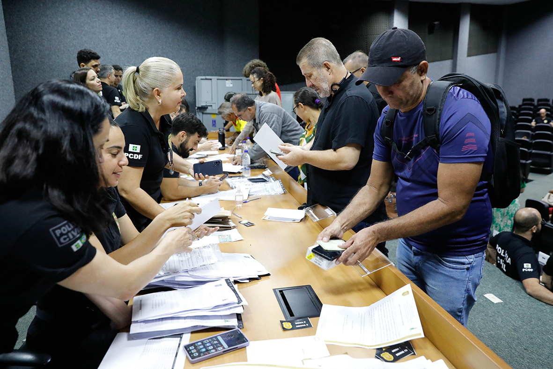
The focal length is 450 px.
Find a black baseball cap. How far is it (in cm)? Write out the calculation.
Position in the image: (393, 56)
Edges: (357, 84), (417, 35)
Size in the image = √((417 − 357)² + (84 − 35)²) = 77 px
Physical size ≈ 23.0 cm
Distance = focal length × physical size / size in the image = 450 × 23.0 / 77 = 134.4 cm
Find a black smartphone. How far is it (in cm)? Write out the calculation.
Position in the image: (216, 345)
Edges: (186, 354), (246, 337)
Size in the image = √((246 − 186)² + (354 − 337)²) = 62 px
Physical size ≈ 15.5 cm
Distance = focal length × physical size / size in the image = 450 × 15.5 / 62 = 112.5 cm
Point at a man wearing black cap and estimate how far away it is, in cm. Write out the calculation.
Position in the image: (424, 180)
Edges: (405, 30), (458, 320)
Size in the image = √((458 − 405)² + (320 − 30)²) = 295 px
Physical size ≈ 90.0 cm
Distance = focal length × physical size / size in the image = 450 × 90.0 / 295 = 137.3 cm
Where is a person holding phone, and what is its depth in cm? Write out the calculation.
Position in the image: (149, 135)
Edges: (139, 229), (156, 57)
Size in the image = √((156 − 139)² + (229 − 57)²) = 173 px
Physical size ≈ 68.9 cm
Distance = focal length × physical size / size in the image = 450 × 68.9 / 173 = 179.2 cm
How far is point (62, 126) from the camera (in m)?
0.976
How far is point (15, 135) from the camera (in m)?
0.965
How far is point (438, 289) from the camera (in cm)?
143.0
